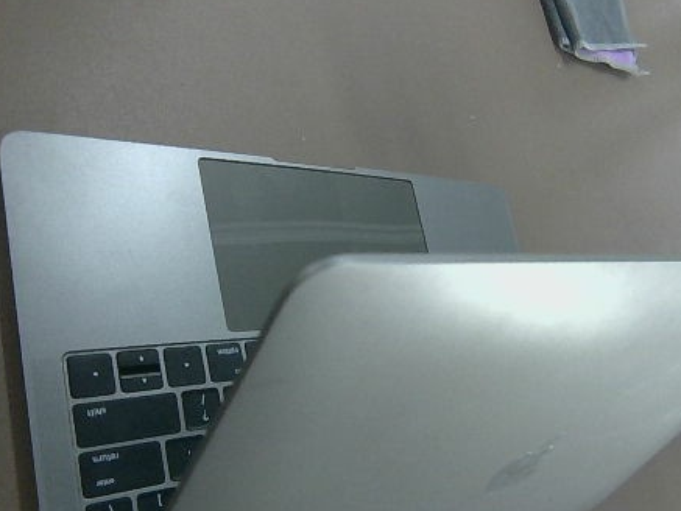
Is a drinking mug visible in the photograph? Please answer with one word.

No

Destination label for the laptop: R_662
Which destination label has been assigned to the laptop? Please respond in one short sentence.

The destination label assigned to the laptop is R_662.

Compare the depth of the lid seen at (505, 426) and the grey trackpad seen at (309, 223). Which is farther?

grey trackpad

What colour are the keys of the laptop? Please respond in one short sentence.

The keys of the laptop are black.

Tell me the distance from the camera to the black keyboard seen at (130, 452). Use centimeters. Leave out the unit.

28

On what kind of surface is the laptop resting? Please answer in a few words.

A plain brown surface

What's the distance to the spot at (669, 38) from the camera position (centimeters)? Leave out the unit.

76

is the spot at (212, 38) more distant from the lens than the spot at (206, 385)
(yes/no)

Yes

